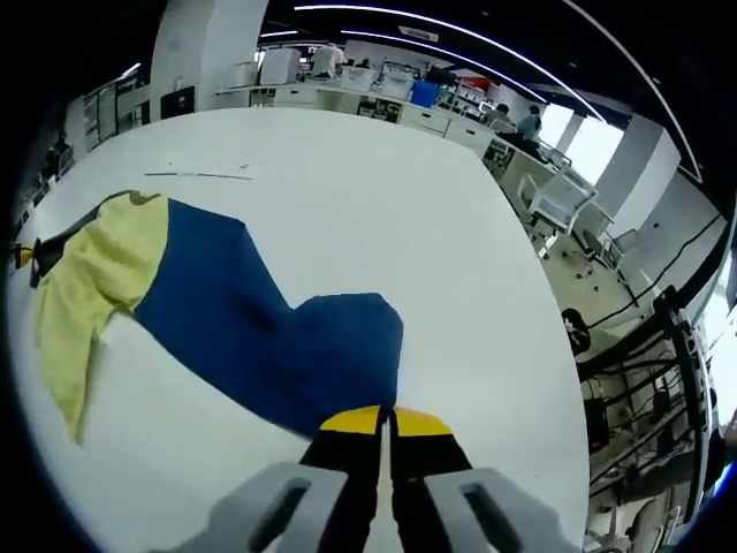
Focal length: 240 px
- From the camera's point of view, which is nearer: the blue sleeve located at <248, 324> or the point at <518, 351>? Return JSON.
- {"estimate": "blue sleeve located at <248, 324>"}
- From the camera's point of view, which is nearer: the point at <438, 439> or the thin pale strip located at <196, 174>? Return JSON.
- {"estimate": "point at <438, 439>"}
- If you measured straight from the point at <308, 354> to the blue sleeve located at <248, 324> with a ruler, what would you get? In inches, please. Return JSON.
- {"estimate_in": 2.1}
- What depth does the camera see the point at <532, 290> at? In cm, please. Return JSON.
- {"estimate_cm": 26.9}
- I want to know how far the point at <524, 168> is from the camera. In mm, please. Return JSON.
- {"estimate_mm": 1948}
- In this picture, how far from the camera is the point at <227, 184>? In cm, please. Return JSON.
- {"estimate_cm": 26.5}
